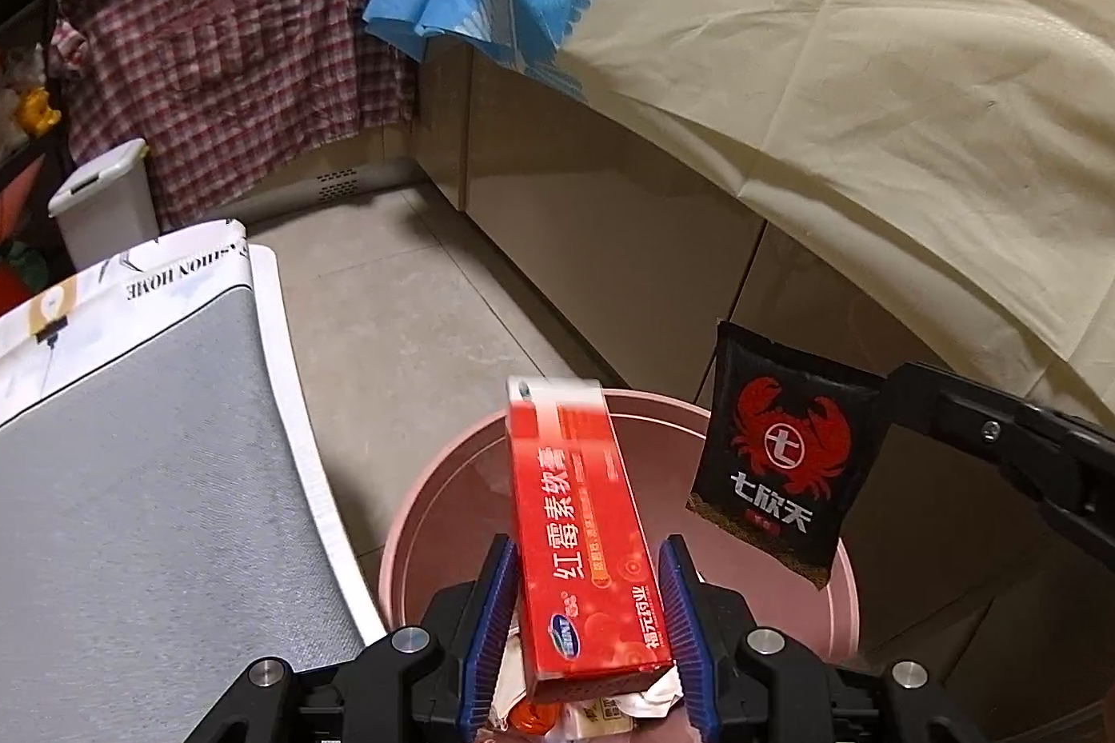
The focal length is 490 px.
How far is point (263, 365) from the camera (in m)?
0.228
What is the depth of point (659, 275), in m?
0.459
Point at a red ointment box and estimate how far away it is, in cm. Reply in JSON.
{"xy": [583, 480], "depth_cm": 13.9}
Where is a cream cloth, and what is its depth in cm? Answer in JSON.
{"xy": [911, 104], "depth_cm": 16.3}
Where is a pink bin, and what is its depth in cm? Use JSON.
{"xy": [447, 536], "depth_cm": 27.3}
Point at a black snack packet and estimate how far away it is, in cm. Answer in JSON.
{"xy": [783, 464], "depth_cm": 16.8}
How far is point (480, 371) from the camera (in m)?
0.709
